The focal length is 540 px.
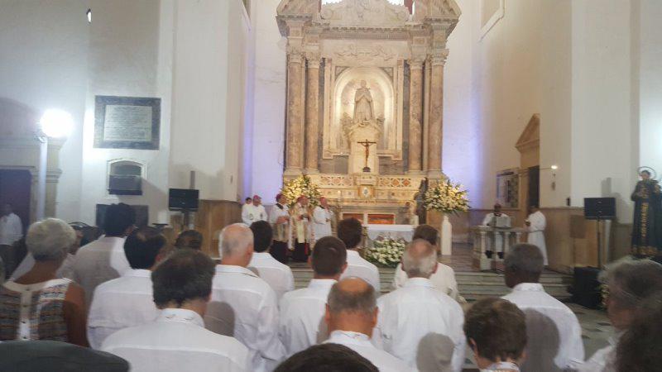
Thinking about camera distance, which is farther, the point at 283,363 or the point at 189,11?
the point at 189,11

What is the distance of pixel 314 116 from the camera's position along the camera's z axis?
712 inches

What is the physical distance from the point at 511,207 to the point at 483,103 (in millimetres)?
4368

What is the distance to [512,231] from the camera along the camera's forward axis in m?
10.7

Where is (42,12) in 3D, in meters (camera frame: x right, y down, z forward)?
(-6.53, -3.93, 12.34)

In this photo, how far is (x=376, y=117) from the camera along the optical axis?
736 inches

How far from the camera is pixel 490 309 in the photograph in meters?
2.24

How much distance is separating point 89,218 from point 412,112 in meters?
10.7

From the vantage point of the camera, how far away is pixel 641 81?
36.7ft

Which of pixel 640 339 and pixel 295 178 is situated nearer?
pixel 640 339

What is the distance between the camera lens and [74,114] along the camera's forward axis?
1217 centimetres

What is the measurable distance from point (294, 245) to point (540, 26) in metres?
8.45

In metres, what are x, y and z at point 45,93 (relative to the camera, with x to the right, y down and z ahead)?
(-6.36, -2.08, 12.15)

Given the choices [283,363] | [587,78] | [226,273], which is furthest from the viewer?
[587,78]

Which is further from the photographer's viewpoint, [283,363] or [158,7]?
[158,7]

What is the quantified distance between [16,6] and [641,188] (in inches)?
539

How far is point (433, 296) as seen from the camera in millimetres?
3258

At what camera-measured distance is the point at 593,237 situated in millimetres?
10703

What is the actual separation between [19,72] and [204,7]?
4.35 meters

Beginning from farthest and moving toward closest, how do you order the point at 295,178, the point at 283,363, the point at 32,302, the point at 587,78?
the point at 295,178, the point at 587,78, the point at 32,302, the point at 283,363

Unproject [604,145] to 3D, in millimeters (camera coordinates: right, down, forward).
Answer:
(5723, -857, 11398)

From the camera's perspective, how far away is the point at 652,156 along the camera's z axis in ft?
36.5

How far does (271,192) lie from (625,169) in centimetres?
1085
